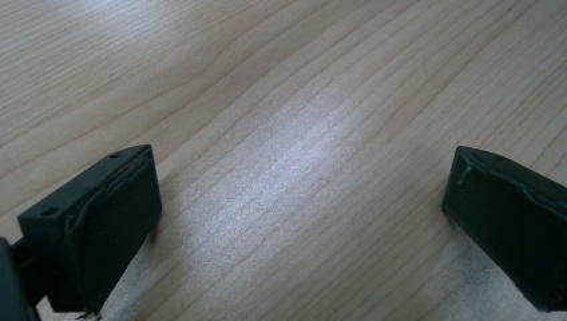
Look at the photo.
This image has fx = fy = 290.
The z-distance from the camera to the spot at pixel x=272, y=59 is 12.2 cm.
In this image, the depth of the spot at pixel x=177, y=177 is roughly 10.1 cm.
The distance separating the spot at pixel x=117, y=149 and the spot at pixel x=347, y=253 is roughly 8.8 cm.
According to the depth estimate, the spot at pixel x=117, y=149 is 10.5 cm from the camera.
